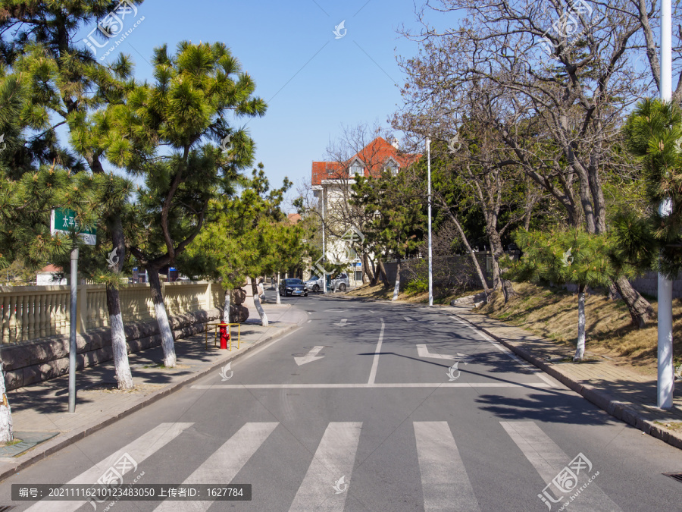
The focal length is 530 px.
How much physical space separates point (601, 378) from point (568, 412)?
7.68 ft

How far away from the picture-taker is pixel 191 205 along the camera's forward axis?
11398mm

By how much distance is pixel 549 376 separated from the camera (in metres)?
11.0

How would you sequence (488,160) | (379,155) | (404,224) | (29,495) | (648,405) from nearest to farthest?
(29,495) → (648,405) → (488,160) → (404,224) → (379,155)

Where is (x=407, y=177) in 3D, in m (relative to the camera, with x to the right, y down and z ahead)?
(3.80, -4.47, 30.47)

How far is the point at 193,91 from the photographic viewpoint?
8352mm

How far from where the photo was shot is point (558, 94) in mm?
15172

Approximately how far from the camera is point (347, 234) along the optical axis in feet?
151

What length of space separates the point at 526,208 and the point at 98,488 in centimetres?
2448

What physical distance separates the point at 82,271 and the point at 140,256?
210cm

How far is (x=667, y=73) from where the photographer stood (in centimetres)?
787

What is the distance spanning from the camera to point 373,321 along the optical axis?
24109 millimetres

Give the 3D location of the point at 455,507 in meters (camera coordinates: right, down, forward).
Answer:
(0.97, 2.14, 4.54)

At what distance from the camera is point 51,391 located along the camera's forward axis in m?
9.05

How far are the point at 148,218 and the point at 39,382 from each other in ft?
11.9

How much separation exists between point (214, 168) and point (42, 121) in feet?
10.1

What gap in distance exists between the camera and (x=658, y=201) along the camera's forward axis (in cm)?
635

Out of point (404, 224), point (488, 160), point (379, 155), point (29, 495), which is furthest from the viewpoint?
point (379, 155)

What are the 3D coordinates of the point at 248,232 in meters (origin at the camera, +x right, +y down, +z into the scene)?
(-3.39, -0.86, 19.56)

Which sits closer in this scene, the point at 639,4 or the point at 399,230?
the point at 639,4

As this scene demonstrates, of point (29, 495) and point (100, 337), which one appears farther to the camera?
point (100, 337)

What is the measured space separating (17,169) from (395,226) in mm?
33288

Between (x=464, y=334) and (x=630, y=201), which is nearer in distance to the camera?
(x=630, y=201)
